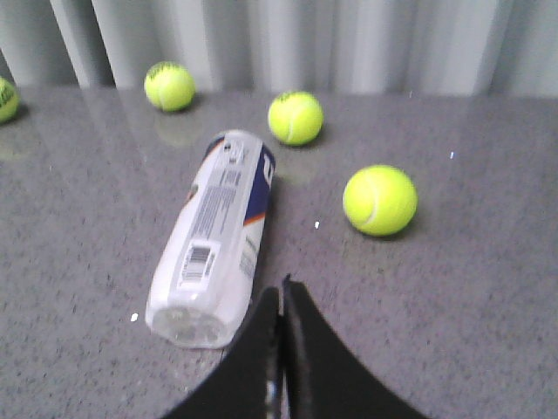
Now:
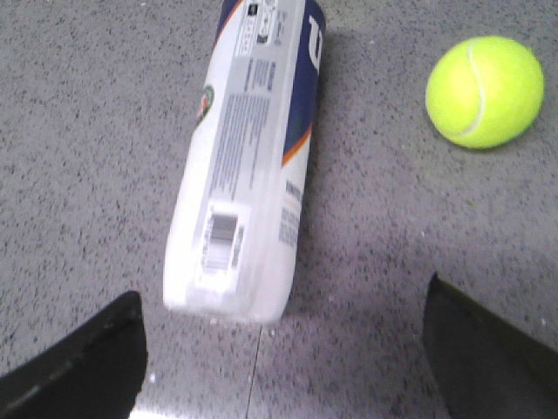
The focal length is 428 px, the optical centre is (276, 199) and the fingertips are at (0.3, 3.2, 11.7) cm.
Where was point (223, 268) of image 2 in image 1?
[198, 276]
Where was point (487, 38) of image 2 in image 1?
[377, 166]
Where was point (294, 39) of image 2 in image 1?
[253, 163]
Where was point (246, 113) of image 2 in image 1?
[220, 195]
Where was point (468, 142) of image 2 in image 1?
[371, 228]
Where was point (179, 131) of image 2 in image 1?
[164, 230]
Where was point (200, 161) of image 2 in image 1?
[185, 221]
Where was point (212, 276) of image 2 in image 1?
[189, 282]
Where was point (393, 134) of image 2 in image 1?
[324, 232]
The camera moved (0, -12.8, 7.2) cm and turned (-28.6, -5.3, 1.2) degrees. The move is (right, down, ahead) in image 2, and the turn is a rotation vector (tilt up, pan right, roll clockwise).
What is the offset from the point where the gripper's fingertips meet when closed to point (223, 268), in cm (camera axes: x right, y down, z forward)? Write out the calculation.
Same point in image 1: (198, 276)
Lens distortion: small
With the camera's turn undone = (198, 276) rotated by (28.6, 5.3, -1.2) degrees = (236, 58)
Shift in y = 58 − 268 = -210 px
Pixels from centre = 58 − 199 = -141 px
Depth = (focal length × move down − pixels from centre × move ahead) / shift = (428 × (-12.8) − (-141) × 7.2) / (-210) = (-5478.4 − (-1015.2)) / (-210) = -4463.2 / (-210) = 21.3 cm
Right of the camera = (x − centre x) × depth / focal length = (223 − 276) × 21.3 / 428 = -2.6 cm
Down from the camera = (y − centre y) × depth / focal length = (268 − 199) × 21.3 / 428 = 3.4 cm
From the fingertips = (right, down, depth) − fingertips = (-2.6, 3.4, 21.3) − (0.3, 3.2, 11.7) = (-2.9, 0.2, 9.6) cm
Would closing now pinch that exact spot? no
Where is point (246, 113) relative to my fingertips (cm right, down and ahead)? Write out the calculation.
Same point in image 1: (220, 195)
Lens distortion: small
With the camera's turn undone = (220, 195) rotated by (28.6, 5.3, -1.2) degrees = (253, -38)
Shift in y = -38 − 113 = -151 px
Pixels from centre = -38 − 199 = -237 px
Depth = (focal length × move down − pixels from centre × move ahead) / shift = (428 × (-12.8) − (-237) × 7.2) / (-151) = (-5478.4 − (-1706.4)) / (-151) = -3772 / (-151) = 25.0 cm
Right of the camera = (x − centre x) × depth / focal length = (246 − 276) × 25.0 / 428 = -1.8 cm
Down from the camera = (y − centre y) × depth / focal length = (113 − 199) × 25.0 / 428 = -5.0 cm
From the fingertips = (right, down, depth) − fingertips = (-1.8, -5.0, 25.0) − (0.3, 3.2, 11.7) = (-2.1, -8.2, 13.3) cm
Would closing now pinch that exact spot? no
